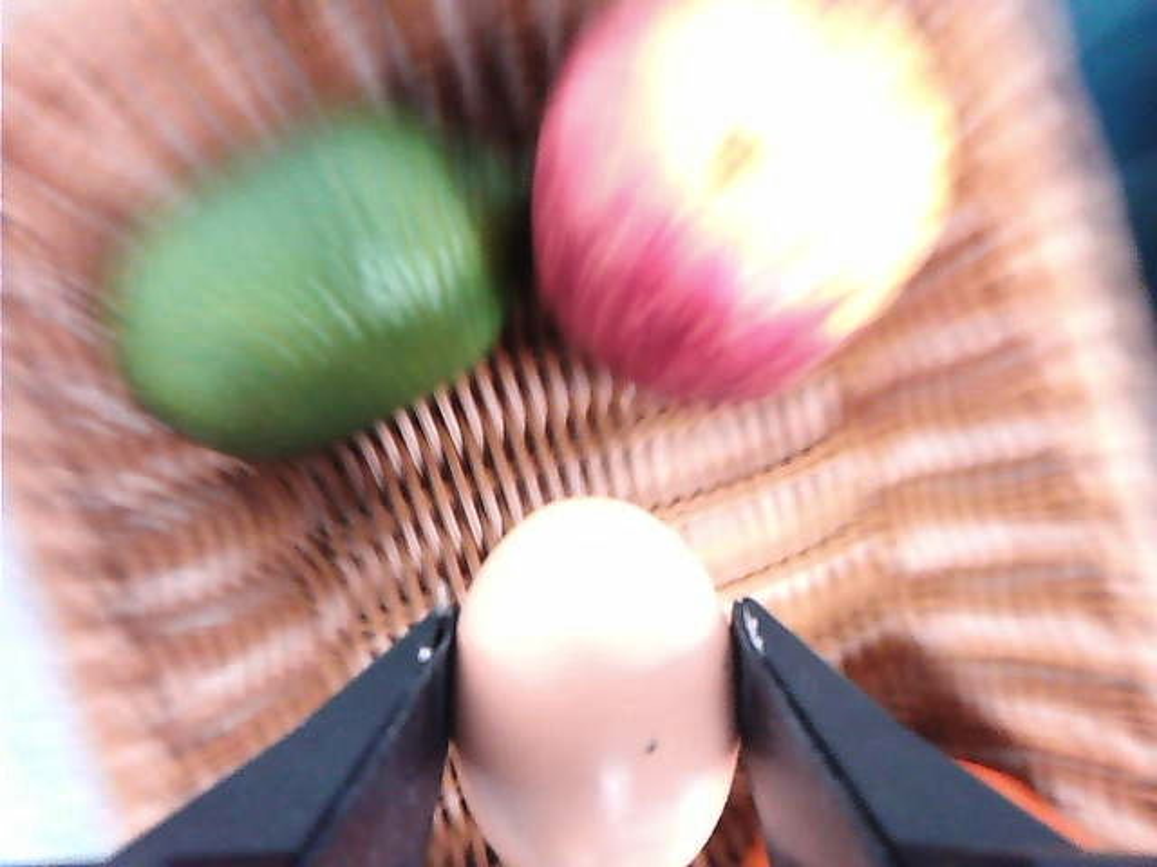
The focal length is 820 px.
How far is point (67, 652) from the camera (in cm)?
14.2
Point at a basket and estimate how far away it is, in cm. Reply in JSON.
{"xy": [937, 506], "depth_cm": 18.2}
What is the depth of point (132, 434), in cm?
16.2
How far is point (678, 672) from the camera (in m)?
0.107
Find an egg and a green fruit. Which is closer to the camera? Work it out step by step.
Egg: at (597, 739), depth ≈ 10.3 cm
Green fruit: at (322, 284), depth ≈ 14.4 cm
Comparison: 10.3 < 14.4
Closer: egg
